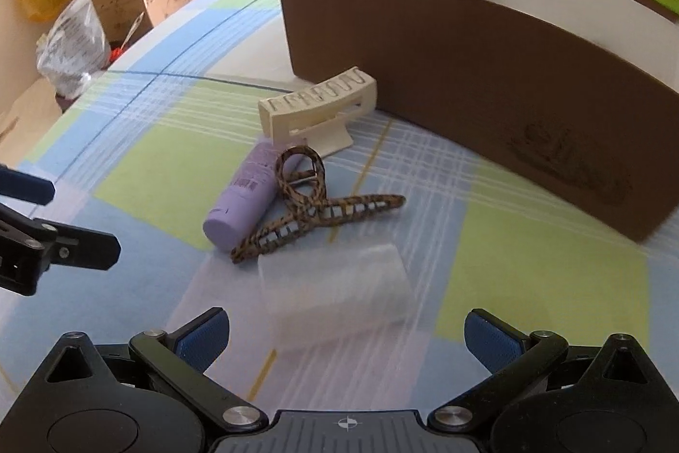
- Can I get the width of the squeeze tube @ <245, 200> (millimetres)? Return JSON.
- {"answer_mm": 30}
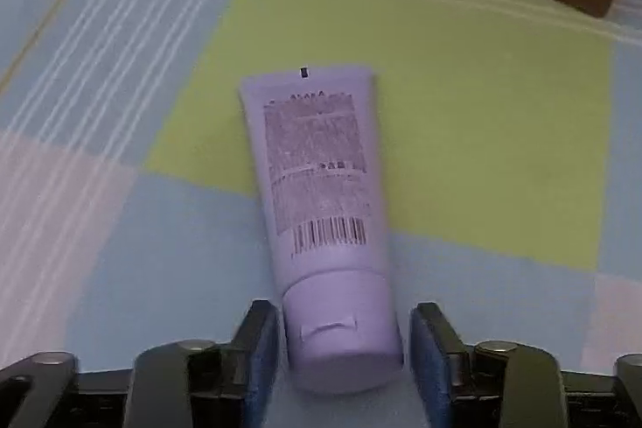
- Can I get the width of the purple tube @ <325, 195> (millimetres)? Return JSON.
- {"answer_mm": 28}
